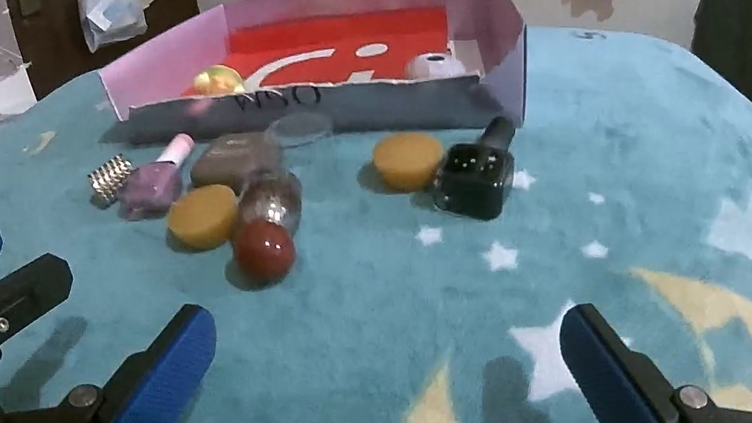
> narrower than 2cm, the black bottle?
Options: No | Yes
No
> What's the distance to the black bottle from the camera position?
Options: 27.1cm | 18.7cm
18.7cm
> Estimate the distance between the camera and the red ball.
Options: 3.7cm | 33.5cm | 7.7cm | 16.1cm
16.1cm
